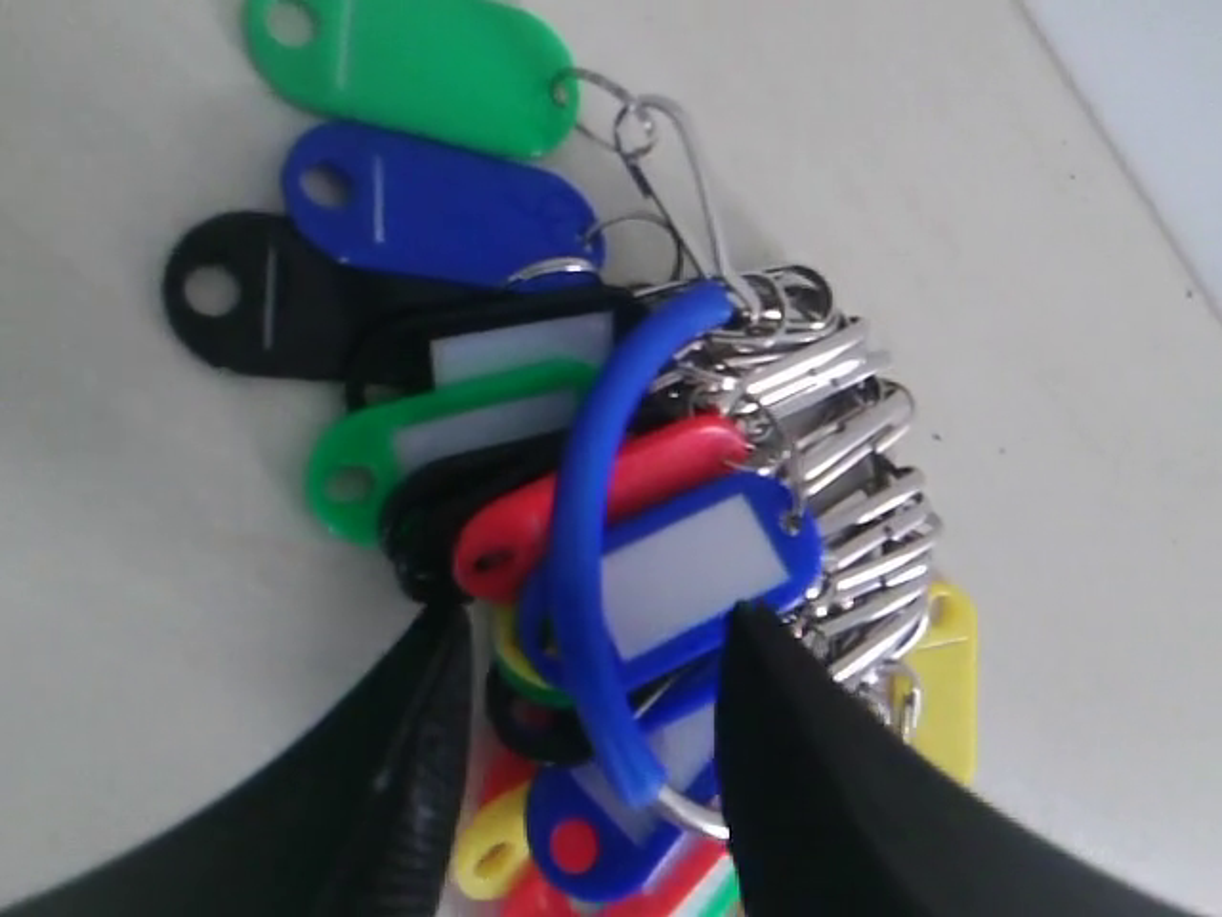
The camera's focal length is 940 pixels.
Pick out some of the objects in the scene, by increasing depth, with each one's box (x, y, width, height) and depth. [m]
- black key tag: [162, 212, 313, 170], 0.123 m
- blue key tag: [283, 122, 322, 165], 0.127 m
- green key tag: [306, 361, 290, 183], 0.129 m
- black key tag: [378, 432, 187, 170], 0.130 m
- black key tag: [346, 283, 301, 126], 0.130 m
- red key tag: [454, 415, 294, 189], 0.132 m
- blue key tag: [525, 665, 193, 239], 0.134 m
- black key tag: [485, 665, 107, 103], 0.135 m
- blue key tag: [519, 472, 302, 221], 0.136 m
- green key tag: [246, 0, 333, 159], 0.137 m
- silver metal clip: [714, 321, 155, 92], 0.149 m
- silver metal clip: [796, 382, 119, 117], 0.160 m
- silver metal clip: [817, 569, 117, 71], 0.168 m
- silver metal clip: [829, 602, 101, 88], 0.169 m
- silver metal clip: [821, 468, 105, 71], 0.172 m
- yellow key tag: [894, 581, 86, 204], 0.189 m

